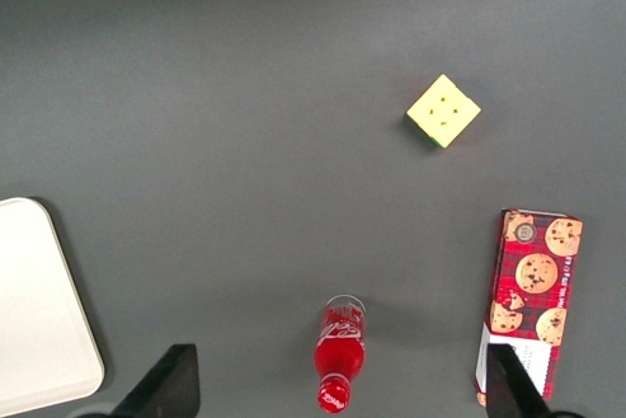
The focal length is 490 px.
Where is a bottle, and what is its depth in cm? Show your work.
Location: (340, 343)
Endpoints: (314, 353), (363, 355)
Span in pixels = √((363 - 314)² + (355 - 353)²) = 49 px
Physical span ≈ 5.0 cm
Distance from the camera = focal length × physical span / span in pixels = 490 × 5.0 / 49 = 50.0 cm
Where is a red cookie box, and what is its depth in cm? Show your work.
Location: (537, 242)
Endpoints: (489, 303), (566, 316)
Span in pixels = √((566 - 489)² + (316 - 303)²) = 78 px
Physical span ≈ 8.9 cm
Distance from the camera = focal length × physical span / span in pixels = 490 × 8.9 / 78 = 55.9 cm
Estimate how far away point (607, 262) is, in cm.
59.7
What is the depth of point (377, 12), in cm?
56.2
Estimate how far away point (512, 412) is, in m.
0.11
